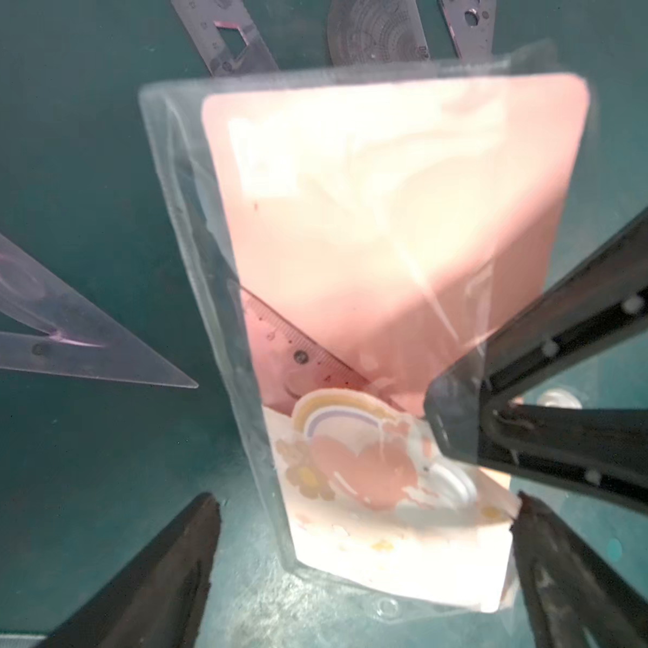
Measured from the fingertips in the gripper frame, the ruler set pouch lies 0 centimetres left, 7 centimetres up and 2 centimetres forward.
